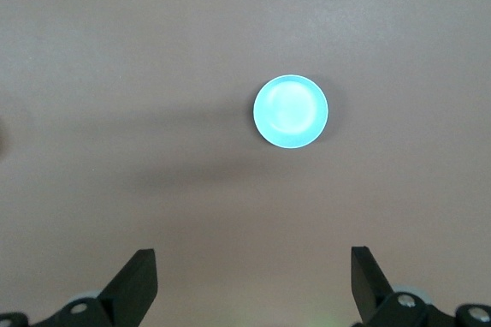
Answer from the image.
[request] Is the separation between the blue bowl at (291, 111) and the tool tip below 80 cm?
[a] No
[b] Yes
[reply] b
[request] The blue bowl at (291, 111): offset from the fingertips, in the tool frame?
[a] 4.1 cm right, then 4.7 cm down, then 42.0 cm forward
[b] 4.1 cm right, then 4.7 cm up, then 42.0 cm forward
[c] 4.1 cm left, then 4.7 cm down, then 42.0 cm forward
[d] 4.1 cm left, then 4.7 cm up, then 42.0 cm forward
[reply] b
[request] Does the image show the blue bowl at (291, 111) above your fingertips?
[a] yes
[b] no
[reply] a
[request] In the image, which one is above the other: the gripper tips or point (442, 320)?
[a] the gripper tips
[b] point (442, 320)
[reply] a
